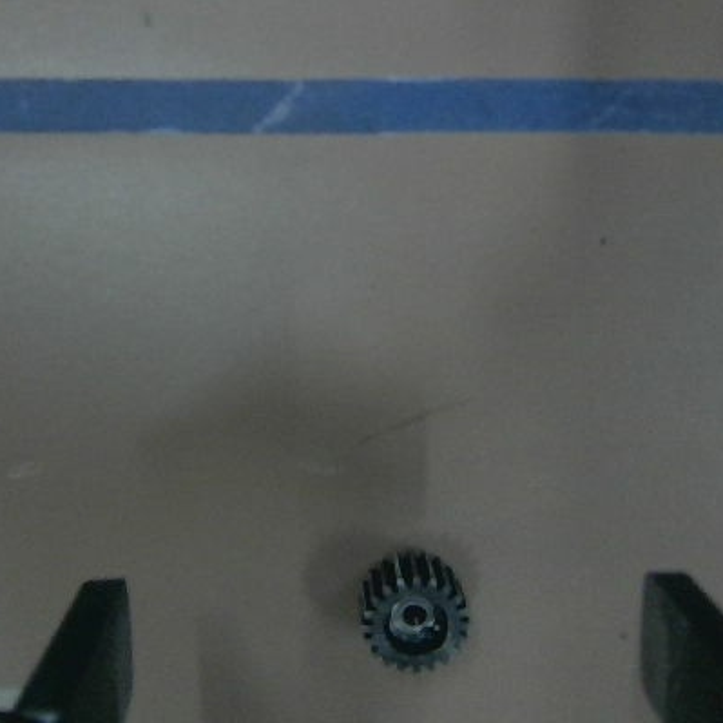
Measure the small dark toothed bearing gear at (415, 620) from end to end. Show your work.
Actual size ~ 2.3 cm
Edges: (399, 552), (427, 667)
Size in the image = sqrt((427 - 399)**2 + (667 - 552)**2) = 118 px
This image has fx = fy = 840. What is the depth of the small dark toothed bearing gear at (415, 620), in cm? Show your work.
Distance = focal length * actual size / size in the image = 840 * 2.3 / 118 = 16.4 cm
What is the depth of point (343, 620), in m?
0.181
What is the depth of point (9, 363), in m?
0.169
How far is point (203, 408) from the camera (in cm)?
17.0
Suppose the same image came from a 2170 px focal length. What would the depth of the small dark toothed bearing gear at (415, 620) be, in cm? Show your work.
Distance = focal length * actual size / size in the image = 2170 * 2.3 / 118 = 42.3 cm
